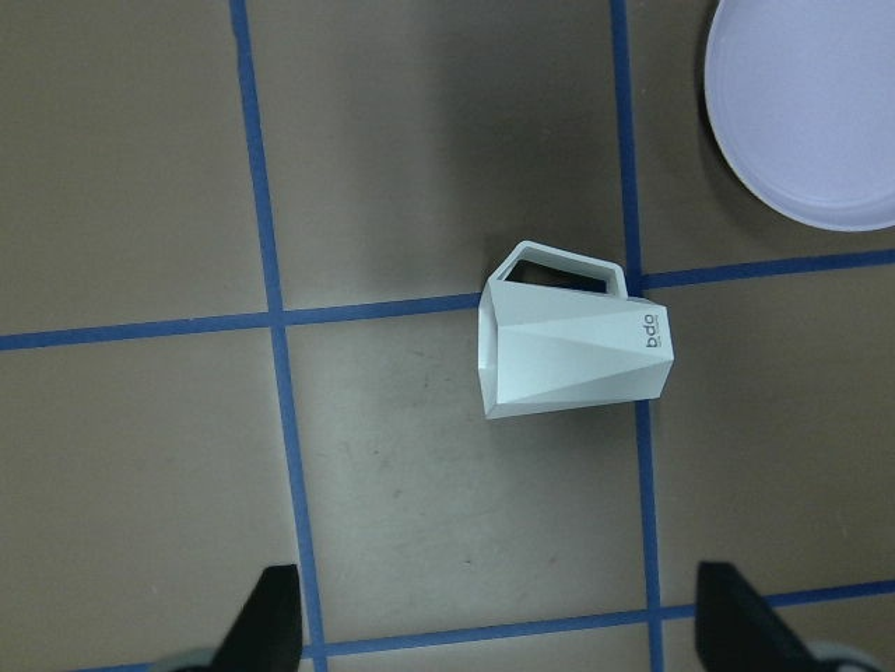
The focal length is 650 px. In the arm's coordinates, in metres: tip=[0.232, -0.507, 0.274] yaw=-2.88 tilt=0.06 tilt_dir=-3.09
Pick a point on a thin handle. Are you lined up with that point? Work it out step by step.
Thin handle: pixel (536, 252)
Where the gripper would land: (446, 374)
Gap right in the image ≈ 0.058 m
Gap up in the image ≈ 0.082 m
Image right, in the arm's axes = (cos(yaw), sin(yaw)) = (cos(-2.88), sin(-2.88)) = (-0.966, -0.259)
Image up, in the arm's axes = (-sin(yaw), cos(yaw)) = (0.259, -0.966)
Move = gap right · image right + gap up · image up = 0.058 · (-0.966, -0.259) + 0.082 · (0.259, -0.966) = (-0.035, -0.094) m
New position = tip + move = (0.232, -0.507) + (-0.035, -0.094) = (0.197, -0.601) m
Distance to move = √((-0.035)² + (-0.094)²) = 0.100 m
Lined up (within 0.02 m)? 0.100 ≥ 0.02, so no
